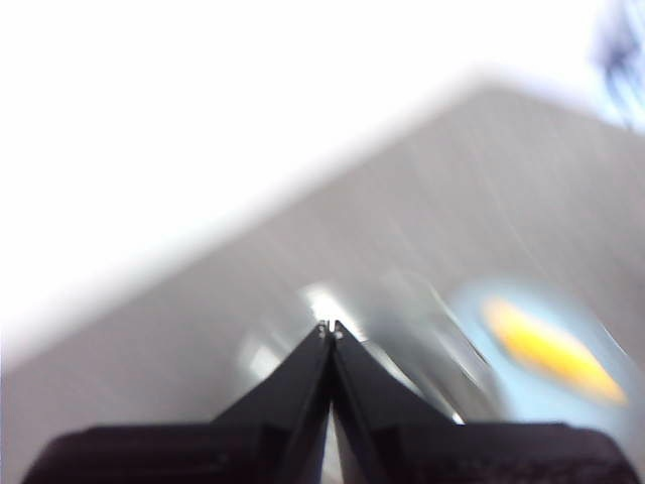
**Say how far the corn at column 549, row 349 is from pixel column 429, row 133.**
~604mm

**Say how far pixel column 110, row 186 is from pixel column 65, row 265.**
~137mm

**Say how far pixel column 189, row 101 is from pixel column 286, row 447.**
~717mm

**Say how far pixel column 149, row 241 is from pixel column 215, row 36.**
~339mm

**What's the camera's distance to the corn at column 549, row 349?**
~595mm

